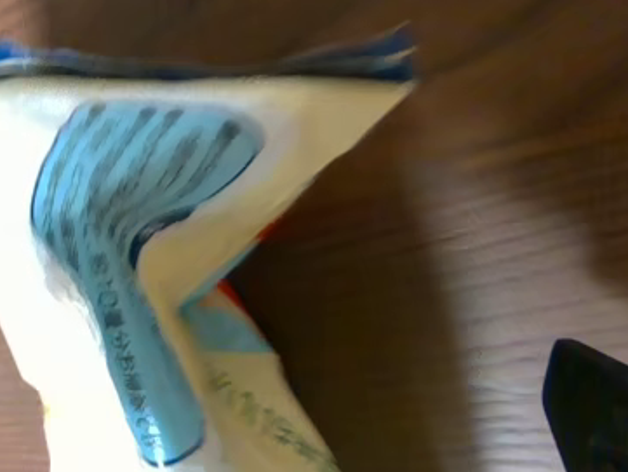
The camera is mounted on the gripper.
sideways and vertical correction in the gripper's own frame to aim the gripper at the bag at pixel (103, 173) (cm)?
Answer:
left by 2.2 and up by 3.7
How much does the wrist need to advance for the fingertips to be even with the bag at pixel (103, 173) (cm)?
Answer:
1.2
